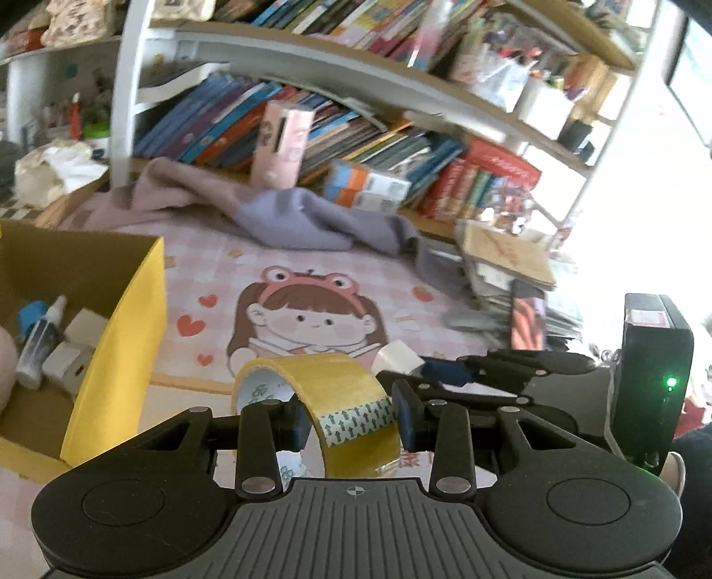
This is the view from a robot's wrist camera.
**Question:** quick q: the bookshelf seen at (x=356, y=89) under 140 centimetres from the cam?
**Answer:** Yep.

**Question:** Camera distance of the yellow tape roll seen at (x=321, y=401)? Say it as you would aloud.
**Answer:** Eleven centimetres.

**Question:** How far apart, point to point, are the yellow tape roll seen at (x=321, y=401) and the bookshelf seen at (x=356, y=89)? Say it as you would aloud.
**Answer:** Seventy-five centimetres.

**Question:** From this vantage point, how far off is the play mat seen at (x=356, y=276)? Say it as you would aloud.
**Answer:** Fifty-three centimetres.

